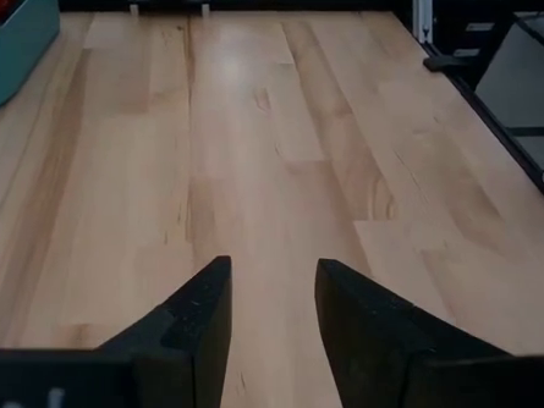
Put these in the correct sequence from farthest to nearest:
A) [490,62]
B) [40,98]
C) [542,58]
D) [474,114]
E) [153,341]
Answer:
[542,58] → [490,62] → [474,114] → [40,98] → [153,341]

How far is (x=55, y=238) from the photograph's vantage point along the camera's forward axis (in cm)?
30.3

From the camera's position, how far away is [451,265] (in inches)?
12.89

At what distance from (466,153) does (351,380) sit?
40.4 centimetres

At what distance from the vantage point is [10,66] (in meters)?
0.399

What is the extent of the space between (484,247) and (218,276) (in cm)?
31.9

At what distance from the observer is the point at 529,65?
2.596 meters

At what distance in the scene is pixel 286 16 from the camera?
0.617 meters

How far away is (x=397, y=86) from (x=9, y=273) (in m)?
0.463

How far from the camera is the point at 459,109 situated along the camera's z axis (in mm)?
485

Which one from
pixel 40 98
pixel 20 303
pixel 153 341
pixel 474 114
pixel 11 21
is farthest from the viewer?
pixel 474 114

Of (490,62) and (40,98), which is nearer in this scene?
(40,98)

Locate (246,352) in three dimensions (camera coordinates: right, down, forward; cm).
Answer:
(-1.7, 9.9, 26.1)

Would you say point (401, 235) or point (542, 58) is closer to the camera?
point (401, 235)

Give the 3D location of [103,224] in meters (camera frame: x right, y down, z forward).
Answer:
(-0.140, 0.017, 0.319)

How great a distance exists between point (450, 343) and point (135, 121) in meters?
0.405

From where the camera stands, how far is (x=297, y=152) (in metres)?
0.404

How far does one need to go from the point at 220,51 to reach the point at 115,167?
0.245 meters

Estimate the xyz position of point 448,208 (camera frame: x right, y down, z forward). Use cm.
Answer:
(15.9, 0.4, 37.1)

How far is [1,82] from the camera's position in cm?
39.3

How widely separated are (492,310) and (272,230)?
176mm

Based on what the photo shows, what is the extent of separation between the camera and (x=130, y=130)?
402 mm

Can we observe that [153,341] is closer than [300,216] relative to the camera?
Yes
